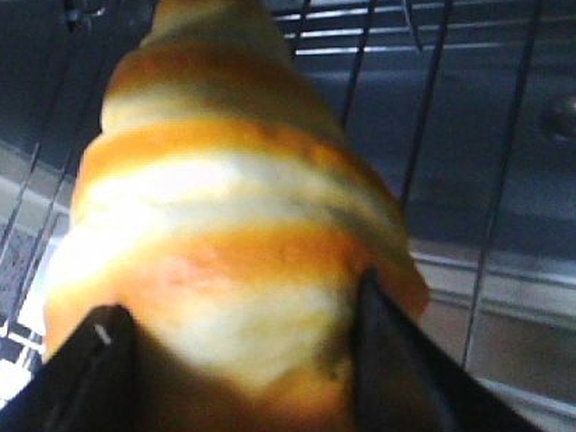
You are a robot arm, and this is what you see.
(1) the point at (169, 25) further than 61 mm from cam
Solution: yep
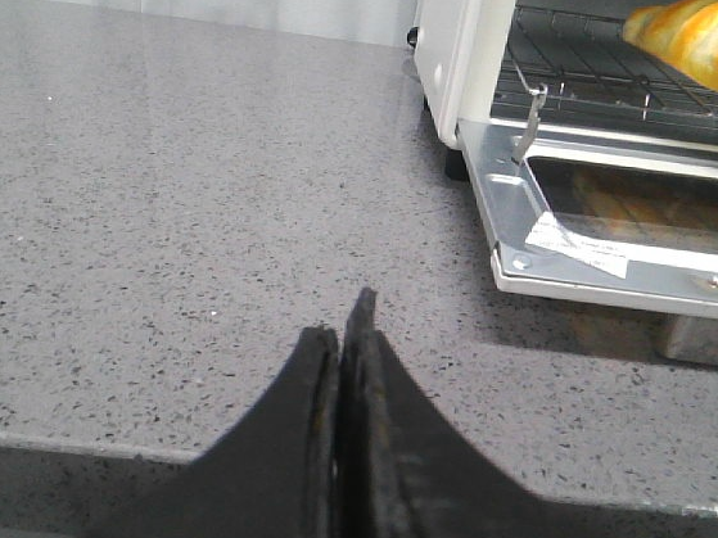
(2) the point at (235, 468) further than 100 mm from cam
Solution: nope
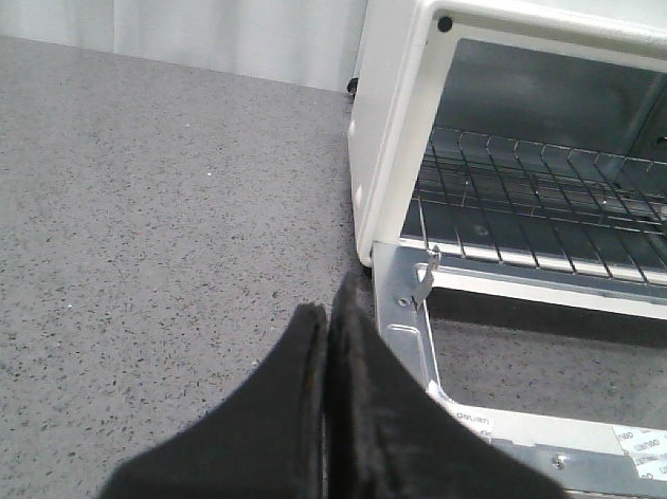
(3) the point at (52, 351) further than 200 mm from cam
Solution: yep
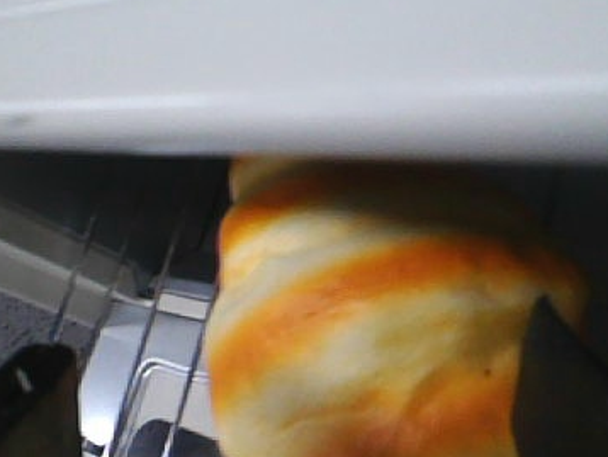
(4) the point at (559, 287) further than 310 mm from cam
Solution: nope
